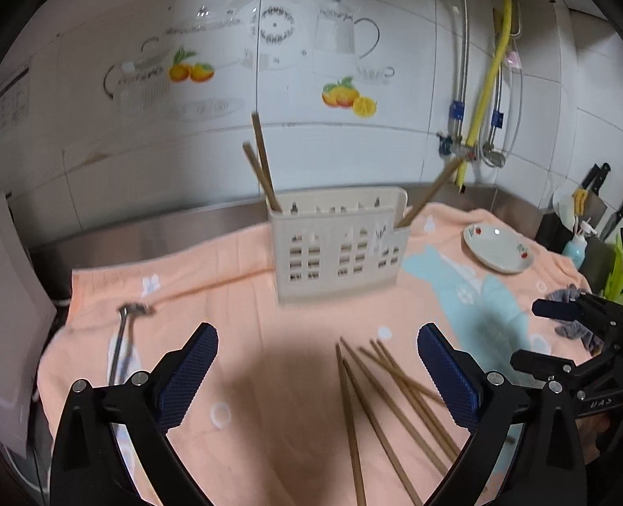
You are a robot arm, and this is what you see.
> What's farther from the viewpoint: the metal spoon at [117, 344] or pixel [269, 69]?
pixel [269, 69]
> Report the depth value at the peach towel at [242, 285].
about 14.5 in
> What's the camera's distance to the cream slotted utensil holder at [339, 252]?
about 11.9 in
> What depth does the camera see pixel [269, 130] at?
about 13.1 in
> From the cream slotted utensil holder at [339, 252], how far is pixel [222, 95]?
about 10.6 in
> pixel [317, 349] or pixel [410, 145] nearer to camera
pixel [317, 349]
